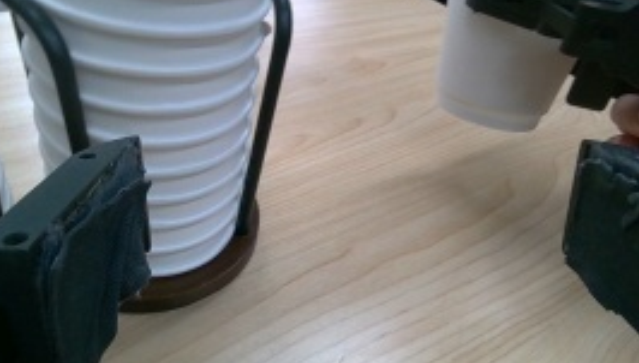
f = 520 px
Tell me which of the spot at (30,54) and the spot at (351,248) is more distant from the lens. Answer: the spot at (351,248)
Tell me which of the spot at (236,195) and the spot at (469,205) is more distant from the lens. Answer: the spot at (469,205)
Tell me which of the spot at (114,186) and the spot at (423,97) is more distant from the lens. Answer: the spot at (423,97)
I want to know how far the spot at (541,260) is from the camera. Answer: 293 mm
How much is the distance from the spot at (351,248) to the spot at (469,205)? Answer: 88 mm
